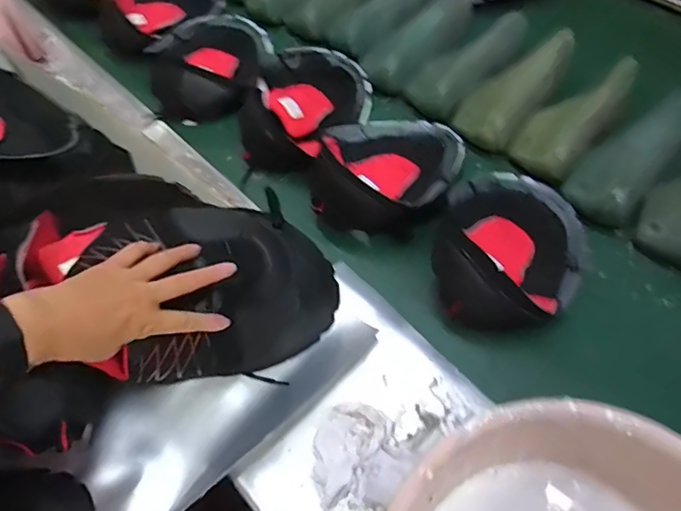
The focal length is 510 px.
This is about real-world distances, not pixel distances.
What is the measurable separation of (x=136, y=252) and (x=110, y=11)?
27.73 inches

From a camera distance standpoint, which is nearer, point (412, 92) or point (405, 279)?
point (405, 279)

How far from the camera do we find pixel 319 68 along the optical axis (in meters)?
0.827

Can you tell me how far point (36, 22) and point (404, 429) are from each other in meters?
0.992

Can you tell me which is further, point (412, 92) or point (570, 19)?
point (570, 19)

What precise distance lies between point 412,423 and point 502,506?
0.374 ft

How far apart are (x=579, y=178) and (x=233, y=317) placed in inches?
19.66

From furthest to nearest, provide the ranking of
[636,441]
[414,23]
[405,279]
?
[414,23], [405,279], [636,441]

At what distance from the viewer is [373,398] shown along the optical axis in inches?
21.83

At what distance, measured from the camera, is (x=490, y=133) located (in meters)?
0.731

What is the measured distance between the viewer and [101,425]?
53.7cm

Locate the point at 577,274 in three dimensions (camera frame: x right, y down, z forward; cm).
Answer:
(28.9, 2.4, 61.8)

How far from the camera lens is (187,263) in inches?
19.84

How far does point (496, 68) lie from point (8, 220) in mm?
719

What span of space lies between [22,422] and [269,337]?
24.4 cm

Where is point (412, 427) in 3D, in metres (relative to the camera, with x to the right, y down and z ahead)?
(0.076, 0.181, 0.534)

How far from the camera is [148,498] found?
0.498m

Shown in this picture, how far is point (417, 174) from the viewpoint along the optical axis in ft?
2.364

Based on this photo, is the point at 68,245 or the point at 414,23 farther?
the point at 414,23

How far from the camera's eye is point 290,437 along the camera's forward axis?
53.8cm

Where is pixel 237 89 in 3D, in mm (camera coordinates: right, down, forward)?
(-163, -264, 805)

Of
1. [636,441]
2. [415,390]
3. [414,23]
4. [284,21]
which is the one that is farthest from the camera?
[284,21]

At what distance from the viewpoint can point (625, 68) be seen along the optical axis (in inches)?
29.55
